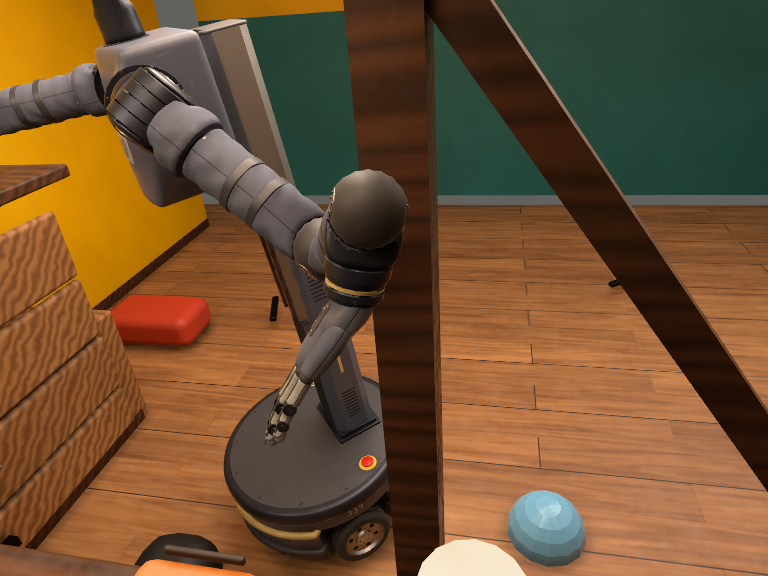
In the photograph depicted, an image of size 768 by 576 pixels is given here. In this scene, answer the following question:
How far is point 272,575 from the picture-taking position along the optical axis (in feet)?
4.783

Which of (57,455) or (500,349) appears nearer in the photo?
(57,455)

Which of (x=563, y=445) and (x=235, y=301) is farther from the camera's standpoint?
(x=235, y=301)

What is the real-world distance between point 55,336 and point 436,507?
1284 millimetres

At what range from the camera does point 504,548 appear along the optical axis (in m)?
1.480

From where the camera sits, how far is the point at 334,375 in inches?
54.33

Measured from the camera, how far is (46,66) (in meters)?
2.417

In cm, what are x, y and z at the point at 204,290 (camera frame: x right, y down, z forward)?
(-100.4, 1.4, 296.1)

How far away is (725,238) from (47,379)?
3.394m

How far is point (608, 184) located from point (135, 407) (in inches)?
75.37

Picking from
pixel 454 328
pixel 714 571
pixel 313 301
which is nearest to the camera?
pixel 313 301

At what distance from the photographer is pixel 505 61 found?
598 millimetres

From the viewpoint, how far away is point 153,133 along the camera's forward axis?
754mm

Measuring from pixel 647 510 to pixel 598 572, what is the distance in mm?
274

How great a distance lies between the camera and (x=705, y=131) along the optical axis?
350.0 centimetres

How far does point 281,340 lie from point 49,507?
1.102 meters

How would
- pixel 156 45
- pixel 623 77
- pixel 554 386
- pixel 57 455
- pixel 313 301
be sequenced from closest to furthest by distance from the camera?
pixel 156 45 → pixel 313 301 → pixel 57 455 → pixel 554 386 → pixel 623 77

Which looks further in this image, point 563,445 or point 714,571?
point 563,445

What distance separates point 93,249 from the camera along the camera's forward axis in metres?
2.738

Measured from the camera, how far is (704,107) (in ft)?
11.262

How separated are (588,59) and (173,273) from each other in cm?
294.8

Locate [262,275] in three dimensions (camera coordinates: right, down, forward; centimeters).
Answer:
(-70.5, -7.3, 307.5)

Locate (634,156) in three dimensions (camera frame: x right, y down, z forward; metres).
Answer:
(1.731, -0.909, 3.660)
